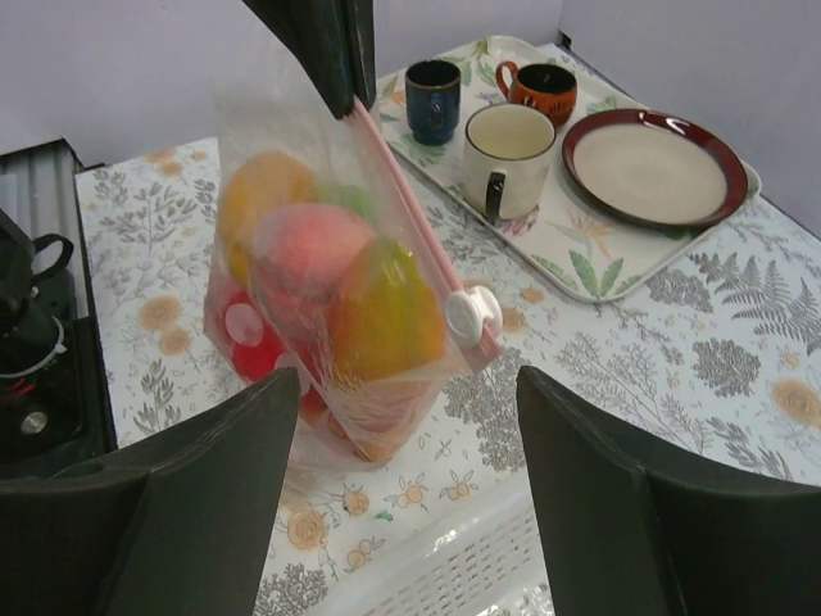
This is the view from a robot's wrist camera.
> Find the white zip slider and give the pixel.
(x=472, y=316)
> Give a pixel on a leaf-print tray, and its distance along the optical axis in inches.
(x=565, y=244), 20.5 inches
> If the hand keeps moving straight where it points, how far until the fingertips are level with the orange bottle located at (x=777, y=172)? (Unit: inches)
No orange bottle in view, so I can't say.
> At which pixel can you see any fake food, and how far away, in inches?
(x=336, y=282), 8.5 inches
